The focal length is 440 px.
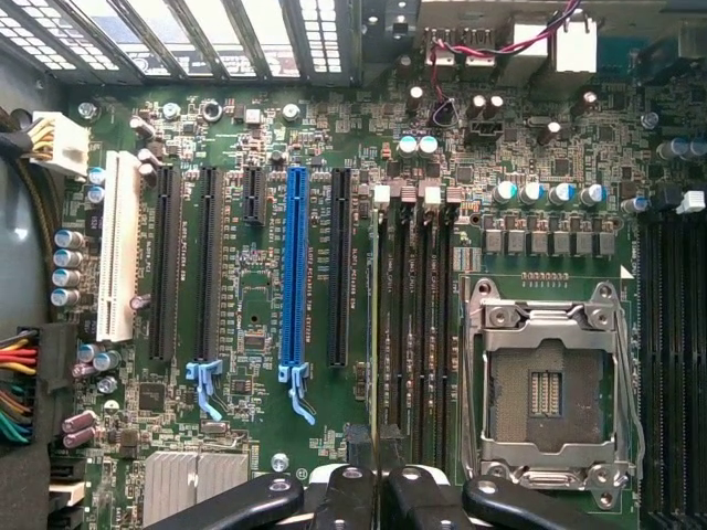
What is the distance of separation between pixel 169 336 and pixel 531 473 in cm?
17.5

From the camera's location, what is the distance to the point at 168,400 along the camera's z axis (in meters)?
0.203

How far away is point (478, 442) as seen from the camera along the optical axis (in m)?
0.197

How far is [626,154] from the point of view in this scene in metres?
0.205

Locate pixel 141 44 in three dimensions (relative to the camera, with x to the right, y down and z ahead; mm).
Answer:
(-89, -96, 182)

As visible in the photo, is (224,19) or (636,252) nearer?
(224,19)

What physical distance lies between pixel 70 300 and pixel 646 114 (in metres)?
0.286

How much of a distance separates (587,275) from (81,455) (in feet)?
0.825

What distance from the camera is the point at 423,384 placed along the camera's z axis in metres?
0.199

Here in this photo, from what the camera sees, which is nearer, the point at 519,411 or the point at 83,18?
the point at 83,18

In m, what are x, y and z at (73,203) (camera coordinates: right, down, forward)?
(-0.135, -0.032, 0.208)

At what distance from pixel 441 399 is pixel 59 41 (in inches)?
8.79

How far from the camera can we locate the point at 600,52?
0.650 ft

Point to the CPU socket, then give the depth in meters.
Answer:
(548, 388), 0.197 meters

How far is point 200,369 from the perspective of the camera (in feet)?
0.624

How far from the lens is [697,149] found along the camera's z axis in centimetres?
20.0

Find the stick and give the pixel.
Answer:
[373, 330]

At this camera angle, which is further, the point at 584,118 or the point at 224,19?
the point at 584,118

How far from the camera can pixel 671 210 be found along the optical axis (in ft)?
0.633
